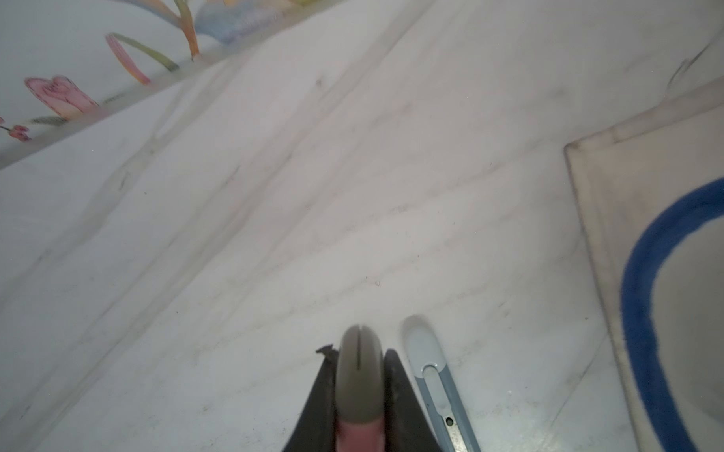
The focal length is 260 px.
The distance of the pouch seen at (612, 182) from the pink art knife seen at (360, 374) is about 0.238 metres.
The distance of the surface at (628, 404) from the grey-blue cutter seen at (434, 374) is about 0.142 metres.
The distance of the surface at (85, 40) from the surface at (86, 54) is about 0.016 metres.
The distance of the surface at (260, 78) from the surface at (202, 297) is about 0.222 metres.
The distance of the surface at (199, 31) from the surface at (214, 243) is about 0.230 metres.
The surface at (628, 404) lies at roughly 0.202 metres from the camera.
